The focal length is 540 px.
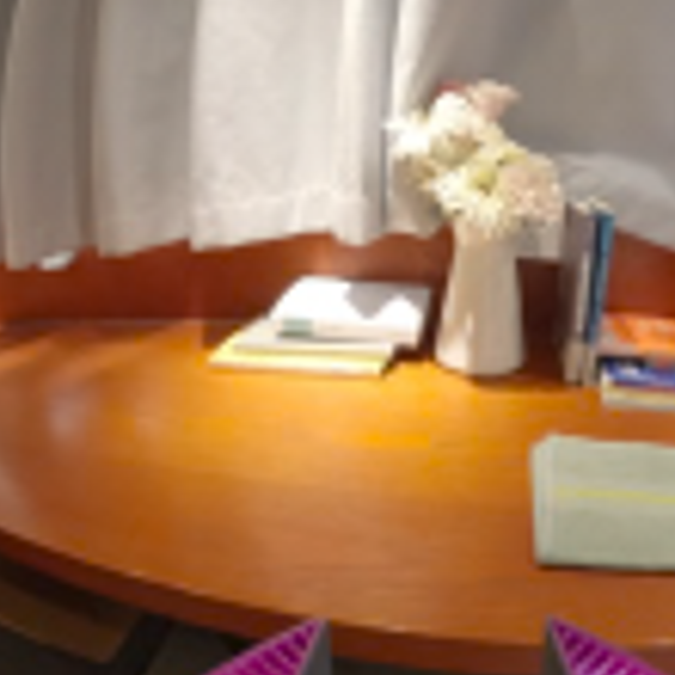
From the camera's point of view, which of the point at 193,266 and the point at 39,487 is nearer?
the point at 39,487

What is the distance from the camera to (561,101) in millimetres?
717

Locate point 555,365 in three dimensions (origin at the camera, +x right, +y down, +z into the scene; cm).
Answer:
(31.5, 3.5, 73.8)

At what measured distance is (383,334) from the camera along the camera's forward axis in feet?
2.527

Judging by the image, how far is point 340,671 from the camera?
3.541ft

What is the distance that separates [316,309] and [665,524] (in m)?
0.571

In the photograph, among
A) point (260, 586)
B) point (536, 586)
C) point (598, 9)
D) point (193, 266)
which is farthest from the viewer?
point (193, 266)

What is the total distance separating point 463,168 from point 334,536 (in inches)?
17.27

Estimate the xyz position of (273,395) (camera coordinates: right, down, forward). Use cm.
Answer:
(-8.8, 7.6, 72.1)

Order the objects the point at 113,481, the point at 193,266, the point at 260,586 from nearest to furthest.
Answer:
1. the point at 260,586
2. the point at 113,481
3. the point at 193,266

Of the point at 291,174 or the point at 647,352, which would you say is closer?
the point at 647,352

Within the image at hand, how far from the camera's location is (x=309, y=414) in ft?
2.172

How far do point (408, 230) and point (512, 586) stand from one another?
0.503 m

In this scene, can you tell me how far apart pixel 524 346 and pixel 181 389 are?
20.74 inches

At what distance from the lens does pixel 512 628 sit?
335 millimetres

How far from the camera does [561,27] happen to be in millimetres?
659

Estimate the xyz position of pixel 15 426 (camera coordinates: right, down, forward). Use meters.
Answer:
(-0.509, 0.113, 0.714)

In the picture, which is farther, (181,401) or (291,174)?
(291,174)

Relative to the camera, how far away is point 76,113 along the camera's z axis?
0.915 meters

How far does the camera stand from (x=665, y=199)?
0.698 meters

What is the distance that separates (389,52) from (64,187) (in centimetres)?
70.6

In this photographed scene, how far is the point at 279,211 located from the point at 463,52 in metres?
0.374

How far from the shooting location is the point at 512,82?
729 mm
